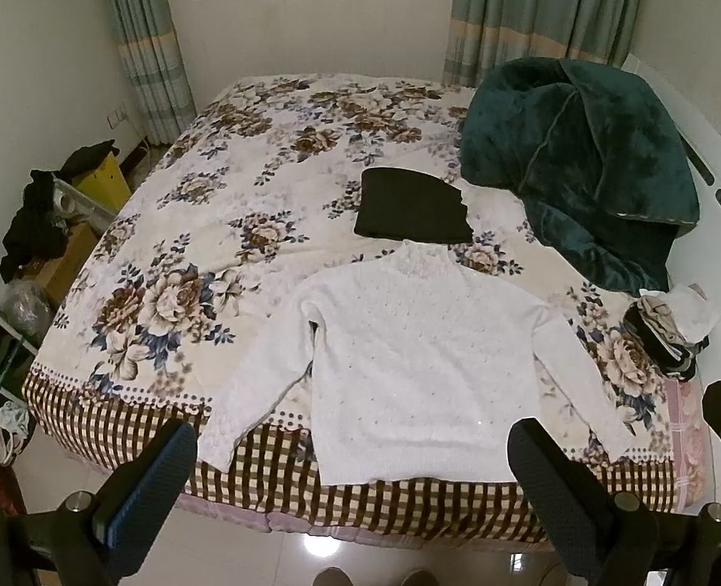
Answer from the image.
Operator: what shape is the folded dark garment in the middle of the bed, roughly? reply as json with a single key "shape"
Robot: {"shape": "rectangular"}
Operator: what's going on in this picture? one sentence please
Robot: a white sweater is spread out flat on a floral bed, with a folded dark garment and a bunched-up teal blanket behind it and two dark gripper jaws at the bottom edge.
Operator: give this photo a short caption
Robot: laundry laid out on a bed
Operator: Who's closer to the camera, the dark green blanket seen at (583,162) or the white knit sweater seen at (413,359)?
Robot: the white knit sweater
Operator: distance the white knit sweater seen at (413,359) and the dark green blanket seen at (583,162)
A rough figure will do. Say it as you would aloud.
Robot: sixty-eight centimetres
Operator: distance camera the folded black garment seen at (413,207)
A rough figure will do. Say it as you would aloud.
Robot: eighty-six centimetres
